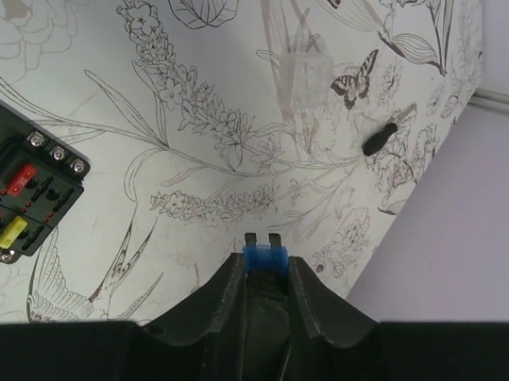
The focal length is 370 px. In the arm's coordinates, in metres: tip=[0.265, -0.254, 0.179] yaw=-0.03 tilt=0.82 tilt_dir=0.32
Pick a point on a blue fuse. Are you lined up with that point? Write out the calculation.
Blue fuse: pixel (269, 256)
Where the gripper would land if lowered vertically: (255, 262)
Error right in the image ≈ 0.005 m
Error up in the image ≈ 0.002 m
Image right, in the arm's axes = (cos(yaw), sin(yaw)) = (cos(-0.03), sin(-0.03)) = (1.000, -0.030)
Image up, in the arm's axes = (-sin(yaw), cos(yaw)) = (0.030, 1.000)
Move = error right × image right + error up × image up = 0.005 × (1.000, -0.030) + 0.002 × (0.030, 1.000) = (0.005, 0.002) m
Goal = tip + move = (0.265, -0.254) + (0.005, 0.002) = (0.270, -0.252) m
Length of the move = √(0.005² + 0.002²) = 0.005 m
Lined up (within 0.02 m)? 0.005 < 0.02, so yes
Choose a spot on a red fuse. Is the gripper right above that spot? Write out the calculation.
Red fuse: pixel (26, 173)
Where the gripper would land if lowered vertically: (255, 262)
Error right in the image ≈ -0.042 m
Error up in the image ≈ 0.001 m
Image right, in the arm's axes = (cos(yaw), sin(yaw)) = (cos(-0.03), sin(-0.03)) = (1.000, -0.030)
Image up, in the arm's axes = (-sin(yaw), cos(yaw)) = (0.030, 1.000)
Move = error right × image right + error up × image up = -0.042 × (1.000, -0.030) + 0.001 × (0.030, 1.000) = (-0.042, 0.002) m
Goal = tip + move = (0.265, -0.254) + (-0.042, 0.002) = (0.223, -0.252) m
Length of the move = √((-0.042)² + 0.002²) = 0.042 m
Lined up (within 0.02 m)? 0.042 ≥ 0.02, so no
